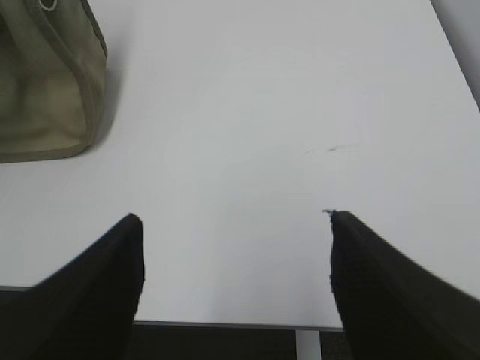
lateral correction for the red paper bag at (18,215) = Not in the image.
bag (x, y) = (45,90)
